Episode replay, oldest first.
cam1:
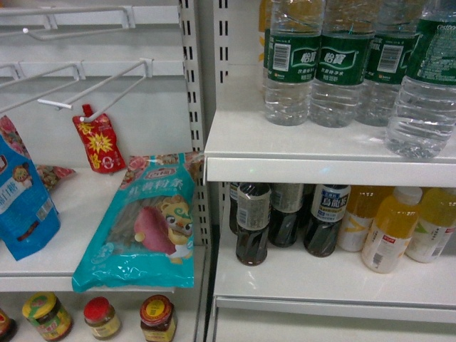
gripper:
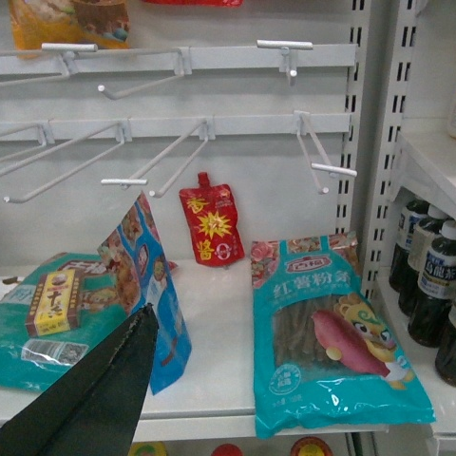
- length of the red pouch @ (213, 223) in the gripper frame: 17.7 cm.
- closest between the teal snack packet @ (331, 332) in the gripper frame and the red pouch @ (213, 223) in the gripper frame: The teal snack packet.
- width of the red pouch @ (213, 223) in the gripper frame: 9.2 cm.
